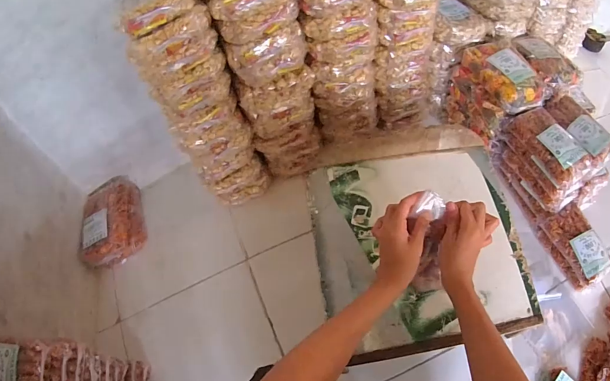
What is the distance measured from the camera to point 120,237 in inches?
33.48

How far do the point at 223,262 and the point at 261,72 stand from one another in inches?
18.58

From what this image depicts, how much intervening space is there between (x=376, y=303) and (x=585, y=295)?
0.670 metres

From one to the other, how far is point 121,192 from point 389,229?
2.753ft

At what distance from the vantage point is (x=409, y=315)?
0.576 m

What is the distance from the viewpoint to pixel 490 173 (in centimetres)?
70.3

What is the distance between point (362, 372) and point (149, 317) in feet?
1.840

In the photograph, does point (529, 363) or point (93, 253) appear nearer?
point (529, 363)

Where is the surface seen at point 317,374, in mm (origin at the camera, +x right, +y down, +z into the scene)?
(10, 173, 312)

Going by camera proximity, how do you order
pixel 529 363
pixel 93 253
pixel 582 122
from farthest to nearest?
pixel 93 253 > pixel 582 122 > pixel 529 363

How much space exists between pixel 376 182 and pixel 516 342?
0.470 m

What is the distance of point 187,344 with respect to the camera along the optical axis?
31.17 inches

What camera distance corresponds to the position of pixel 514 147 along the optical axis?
75.3 centimetres

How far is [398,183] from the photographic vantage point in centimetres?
70.0

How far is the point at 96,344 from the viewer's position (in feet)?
2.610

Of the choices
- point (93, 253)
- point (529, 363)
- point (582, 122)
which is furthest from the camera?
point (93, 253)

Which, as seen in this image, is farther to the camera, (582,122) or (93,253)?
(93,253)

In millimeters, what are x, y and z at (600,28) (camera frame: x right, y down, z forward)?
(1340, -876, 1172)

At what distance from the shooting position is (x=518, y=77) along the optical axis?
716 millimetres

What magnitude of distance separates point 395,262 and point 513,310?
315 millimetres

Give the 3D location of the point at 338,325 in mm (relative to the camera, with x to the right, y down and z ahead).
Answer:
(34, 140, 357)

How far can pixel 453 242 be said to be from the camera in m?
0.419

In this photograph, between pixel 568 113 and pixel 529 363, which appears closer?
pixel 529 363
